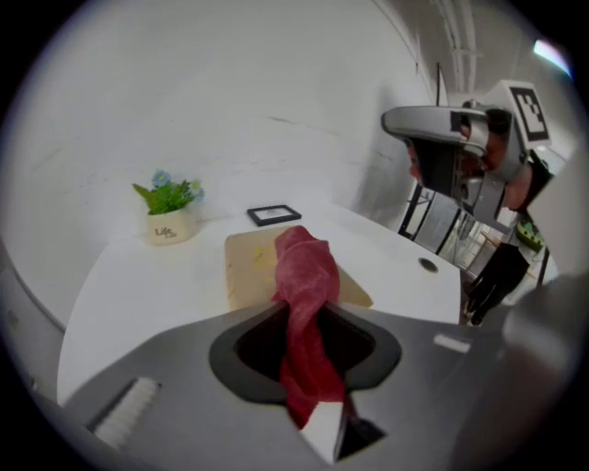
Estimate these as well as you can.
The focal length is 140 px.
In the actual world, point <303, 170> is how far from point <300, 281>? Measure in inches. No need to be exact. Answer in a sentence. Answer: The Euclidean distance from point <303, 170> to point <300, 281> measures 19 inches.
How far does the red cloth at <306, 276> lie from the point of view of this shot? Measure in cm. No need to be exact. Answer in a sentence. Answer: The z-distance from the camera to the red cloth at <306, 276> is 11 centimetres.
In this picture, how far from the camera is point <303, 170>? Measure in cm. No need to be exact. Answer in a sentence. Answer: In this image, the depth of point <303, 170> is roughly 50 centimetres.
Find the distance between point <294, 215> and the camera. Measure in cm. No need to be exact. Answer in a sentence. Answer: Relative to the camera, point <294, 215> sits at a depth of 45 centimetres.
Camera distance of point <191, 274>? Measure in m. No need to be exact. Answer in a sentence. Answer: Seen from the camera, point <191, 274> lies at a depth of 0.21 metres.
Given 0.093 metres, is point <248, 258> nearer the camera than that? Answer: no
